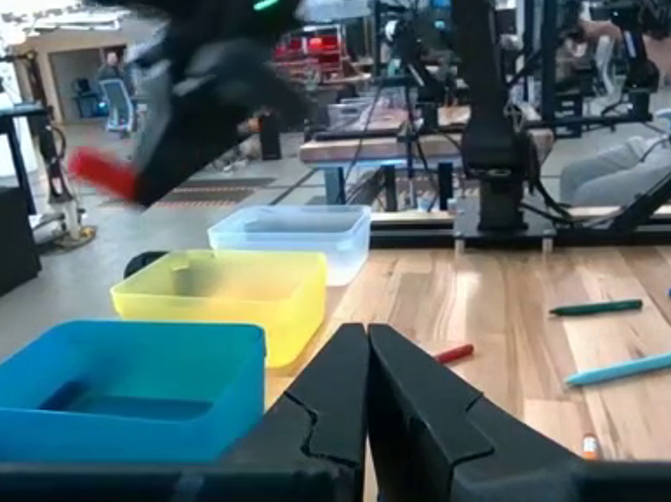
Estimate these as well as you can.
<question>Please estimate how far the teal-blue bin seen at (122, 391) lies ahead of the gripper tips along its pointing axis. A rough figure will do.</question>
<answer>31 centimeters.</answer>
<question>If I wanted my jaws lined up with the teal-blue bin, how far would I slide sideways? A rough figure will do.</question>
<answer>About 18 centimeters left.</answer>
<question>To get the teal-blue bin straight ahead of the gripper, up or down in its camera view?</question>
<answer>Down, in the camera frame.</answer>
